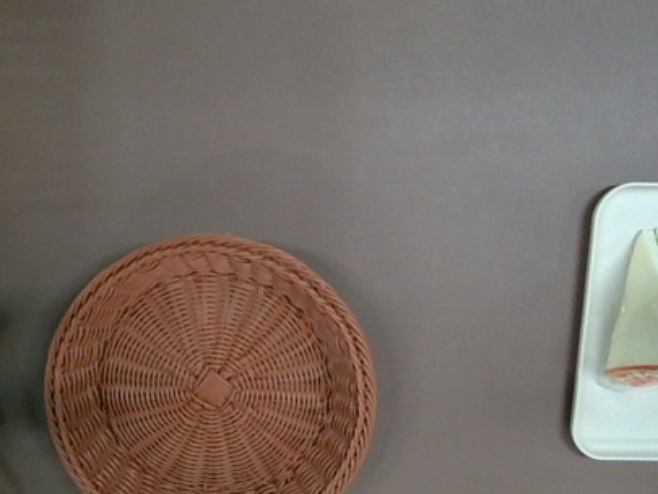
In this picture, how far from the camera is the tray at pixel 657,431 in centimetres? Approximately 63.1 cm
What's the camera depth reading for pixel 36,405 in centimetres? Approximately 58.0 cm
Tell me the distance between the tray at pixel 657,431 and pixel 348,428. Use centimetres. Approximately 31.2 cm
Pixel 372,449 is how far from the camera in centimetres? Approximately 61.1 cm
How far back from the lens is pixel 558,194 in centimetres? Approximately 60.3 cm
